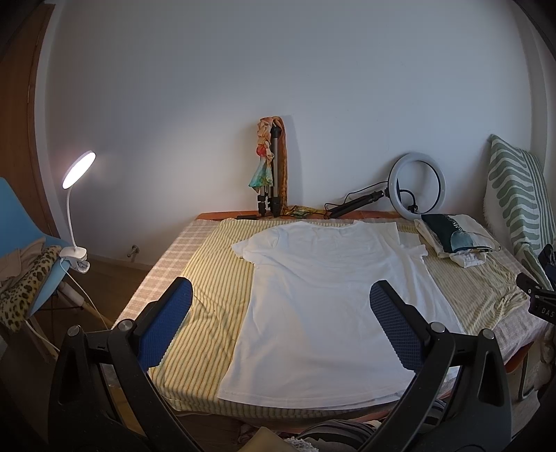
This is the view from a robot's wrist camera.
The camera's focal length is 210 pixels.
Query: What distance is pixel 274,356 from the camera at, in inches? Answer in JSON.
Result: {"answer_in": 11.1}
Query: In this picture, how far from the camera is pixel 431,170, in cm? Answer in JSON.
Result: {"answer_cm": 65.8}
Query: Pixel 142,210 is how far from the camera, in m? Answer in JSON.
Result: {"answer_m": 0.823}
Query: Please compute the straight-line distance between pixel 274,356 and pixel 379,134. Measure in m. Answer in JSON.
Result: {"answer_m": 0.705}
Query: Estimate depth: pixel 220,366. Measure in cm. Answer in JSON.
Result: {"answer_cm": 26.4}
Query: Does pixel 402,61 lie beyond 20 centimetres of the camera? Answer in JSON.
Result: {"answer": true}
